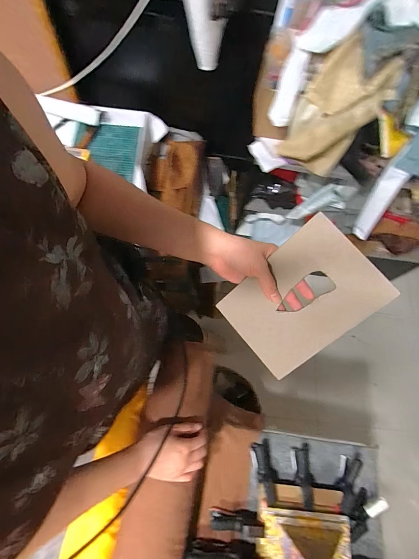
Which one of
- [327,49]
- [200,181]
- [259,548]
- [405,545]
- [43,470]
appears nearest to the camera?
[43,470]

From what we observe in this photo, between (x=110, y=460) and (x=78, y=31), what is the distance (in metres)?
1.185

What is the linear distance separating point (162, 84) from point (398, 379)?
1710 millimetres

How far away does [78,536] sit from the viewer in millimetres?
545

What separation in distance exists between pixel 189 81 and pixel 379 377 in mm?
1600

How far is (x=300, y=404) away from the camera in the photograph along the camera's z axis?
1333mm

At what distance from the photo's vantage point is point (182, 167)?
3.583 ft

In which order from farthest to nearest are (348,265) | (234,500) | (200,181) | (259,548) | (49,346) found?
1. (200,181)
2. (234,500)
3. (259,548)
4. (348,265)
5. (49,346)

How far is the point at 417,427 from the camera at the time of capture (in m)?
1.379

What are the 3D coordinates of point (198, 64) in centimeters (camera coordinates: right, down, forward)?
(-3.2, -64.9, 83.0)

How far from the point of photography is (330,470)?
2.069ft

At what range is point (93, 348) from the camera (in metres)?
0.200

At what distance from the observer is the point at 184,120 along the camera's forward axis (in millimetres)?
1120

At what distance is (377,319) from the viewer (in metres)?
1.551

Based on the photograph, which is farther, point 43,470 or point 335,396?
point 335,396

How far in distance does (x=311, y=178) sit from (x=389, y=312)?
3.240 feet

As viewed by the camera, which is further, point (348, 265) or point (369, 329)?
point (369, 329)

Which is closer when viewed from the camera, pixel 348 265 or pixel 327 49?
pixel 348 265

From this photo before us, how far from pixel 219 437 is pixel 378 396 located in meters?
1.152

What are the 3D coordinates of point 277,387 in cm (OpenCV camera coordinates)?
(34.2, 53.8, 137.4)

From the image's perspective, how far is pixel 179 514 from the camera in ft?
1.645

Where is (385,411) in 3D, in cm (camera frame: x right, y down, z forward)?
(88.4, 66.4, 138.3)

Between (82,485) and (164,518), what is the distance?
0.188 metres
